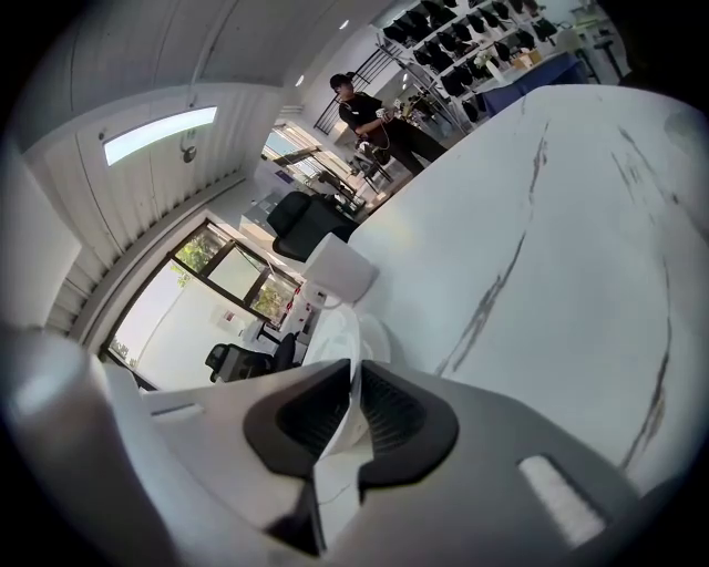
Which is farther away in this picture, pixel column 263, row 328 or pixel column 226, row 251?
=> pixel column 226, row 251
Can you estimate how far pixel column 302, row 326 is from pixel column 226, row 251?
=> roughly 1.87 meters
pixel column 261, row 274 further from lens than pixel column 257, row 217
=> yes
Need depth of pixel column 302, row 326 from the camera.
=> roughly 2.42 meters
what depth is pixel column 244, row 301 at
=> roughly 2.36 meters
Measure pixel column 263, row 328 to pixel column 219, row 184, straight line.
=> roughly 2.86 meters
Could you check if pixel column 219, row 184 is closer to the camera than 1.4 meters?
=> no
